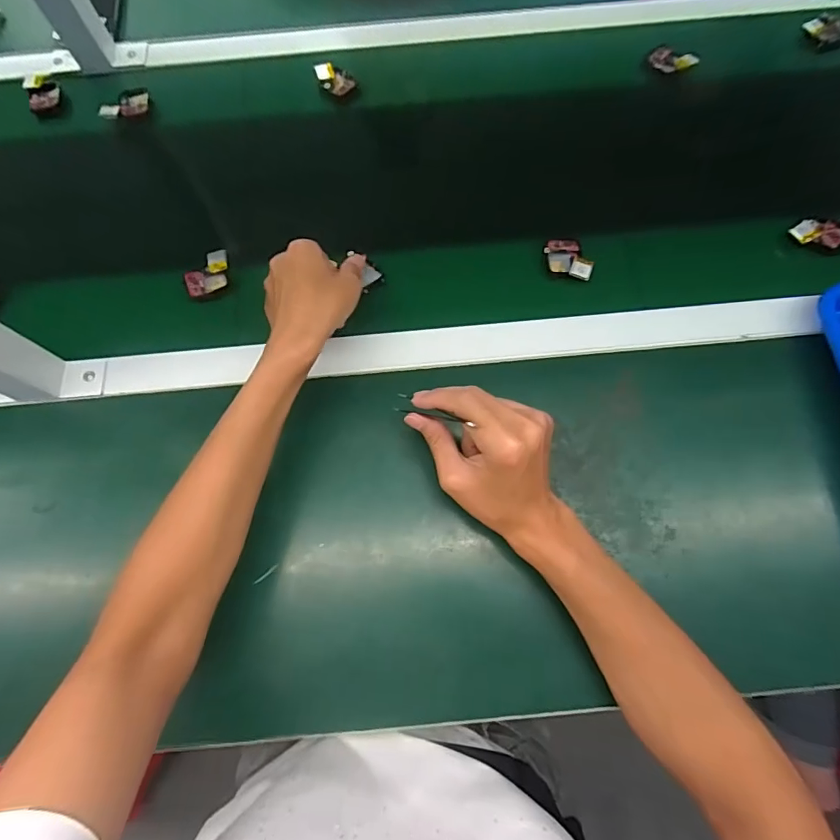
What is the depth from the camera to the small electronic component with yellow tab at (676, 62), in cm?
56.8
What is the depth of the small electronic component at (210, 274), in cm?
49.2
